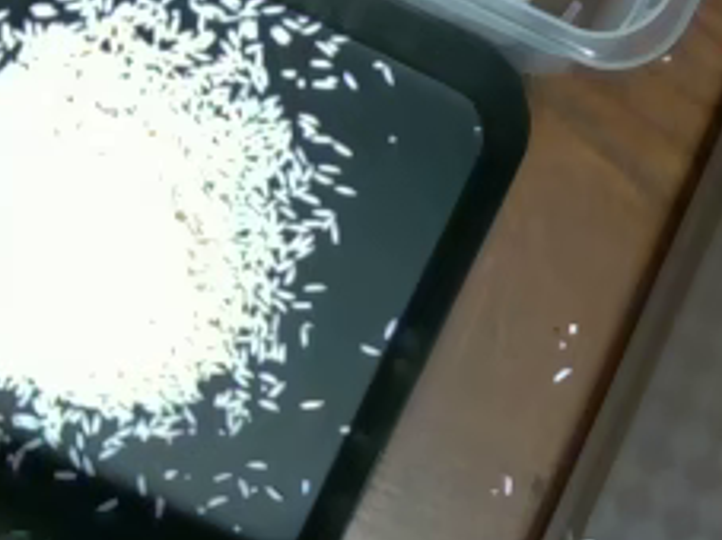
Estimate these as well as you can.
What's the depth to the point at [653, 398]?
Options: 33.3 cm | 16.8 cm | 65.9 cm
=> 33.3 cm
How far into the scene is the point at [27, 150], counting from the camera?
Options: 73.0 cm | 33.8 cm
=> 33.8 cm
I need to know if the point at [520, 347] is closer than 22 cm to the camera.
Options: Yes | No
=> No
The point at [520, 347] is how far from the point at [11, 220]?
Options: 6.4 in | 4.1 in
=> 6.4 in
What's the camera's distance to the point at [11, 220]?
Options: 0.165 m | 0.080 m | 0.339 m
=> 0.339 m
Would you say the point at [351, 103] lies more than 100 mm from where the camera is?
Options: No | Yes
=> Yes
